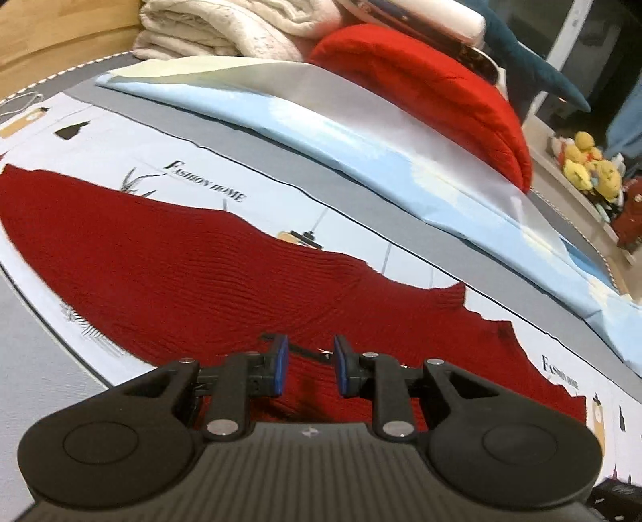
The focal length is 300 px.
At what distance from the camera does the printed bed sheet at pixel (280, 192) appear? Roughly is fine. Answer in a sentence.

I'd say 395 millimetres.

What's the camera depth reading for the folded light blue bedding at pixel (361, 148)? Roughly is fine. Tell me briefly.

Depth: 519 millimetres.

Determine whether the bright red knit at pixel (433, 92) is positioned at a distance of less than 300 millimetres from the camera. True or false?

false

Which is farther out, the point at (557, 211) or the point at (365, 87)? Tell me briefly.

the point at (557, 211)

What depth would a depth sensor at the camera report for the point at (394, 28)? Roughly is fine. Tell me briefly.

Roughly 511 millimetres from the viewpoint.

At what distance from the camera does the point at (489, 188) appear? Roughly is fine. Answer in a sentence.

It's roughly 557 millimetres from the lens.

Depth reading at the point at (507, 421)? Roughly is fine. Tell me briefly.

Depth: 54 millimetres.

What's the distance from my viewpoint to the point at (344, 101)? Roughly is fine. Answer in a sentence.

The depth is 529 millimetres.

